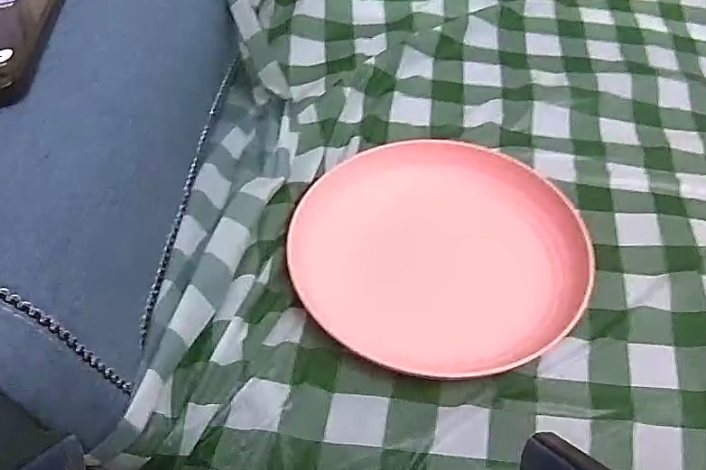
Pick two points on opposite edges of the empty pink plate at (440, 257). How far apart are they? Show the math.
Actual size ~ 19.8 cm
Opposite edges: (286, 252), (594, 267)
Size in pixels = sqrt((594 - 286)**2 + (267 - 252)**2) = 308 px
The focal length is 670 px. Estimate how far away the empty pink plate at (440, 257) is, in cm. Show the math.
Distance = focal length * actual size / size in pixels = 670 * 19.8 / 308 = 43.1 cm
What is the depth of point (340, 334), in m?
0.398
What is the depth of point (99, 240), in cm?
33.6
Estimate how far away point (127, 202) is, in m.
0.368
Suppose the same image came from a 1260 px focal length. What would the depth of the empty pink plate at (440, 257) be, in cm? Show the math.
Distance = focal length * actual size / size in pixels = 1260 * 19.8 / 308 = 81.0 cm
